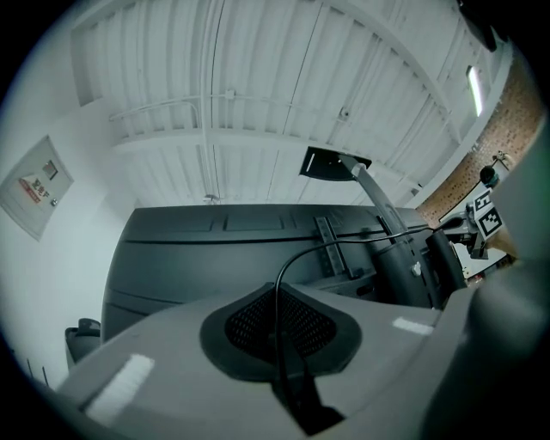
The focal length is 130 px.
camera to the spot at 310,232 longer than camera to the spot at 177,189? Reply YES or NO. Answer: NO
How far back from the lens is the spot at 286,130? Answer: The camera is 1.21 metres from the spot at 286,130.
Check whether the distance from the camera to the spot at 390,170 is below 3 metres. Reply YES or NO. Answer: YES
How far apart are the spot at 310,232 and the spot at 390,170 in real space, point to point? Answer: Straight line: 2.53 metres.
Between the spot at 195,176 and the spot at 253,192, what's closest to the camera? Answer: The spot at 195,176 is closer to the camera.
What's the camera's distance to the spot at 272,173? Answer: The camera is 1.66 metres from the spot at 272,173.
